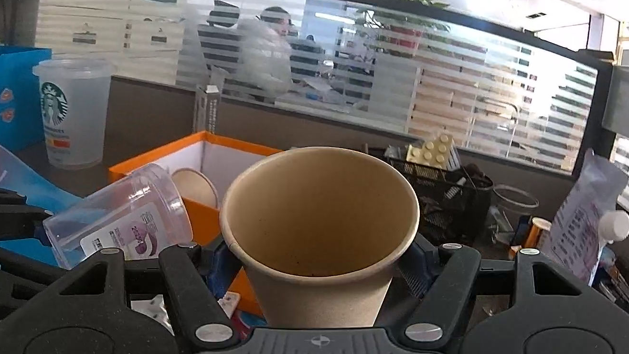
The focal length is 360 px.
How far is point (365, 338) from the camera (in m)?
0.055
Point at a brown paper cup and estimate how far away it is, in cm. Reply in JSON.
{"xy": [320, 234], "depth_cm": 14.8}
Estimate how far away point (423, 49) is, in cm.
54.1
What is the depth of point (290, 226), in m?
0.145
